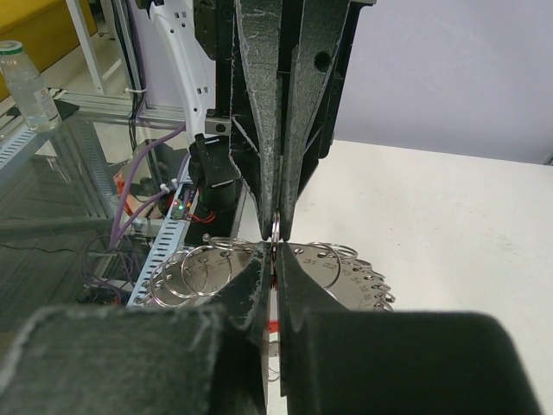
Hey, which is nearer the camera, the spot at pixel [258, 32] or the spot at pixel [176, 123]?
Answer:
The spot at pixel [258, 32]
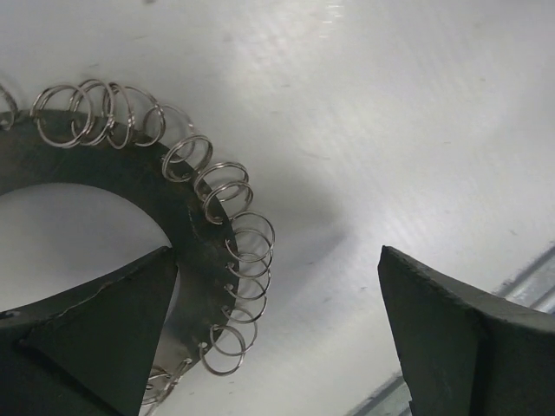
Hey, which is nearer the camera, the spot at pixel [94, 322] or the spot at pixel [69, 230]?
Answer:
The spot at pixel [94, 322]
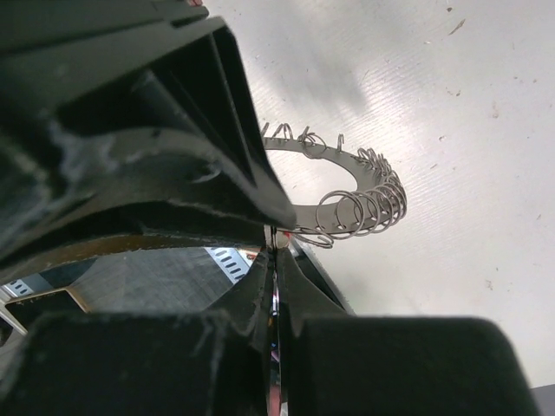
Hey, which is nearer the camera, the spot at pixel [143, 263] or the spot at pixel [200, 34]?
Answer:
The spot at pixel [200, 34]
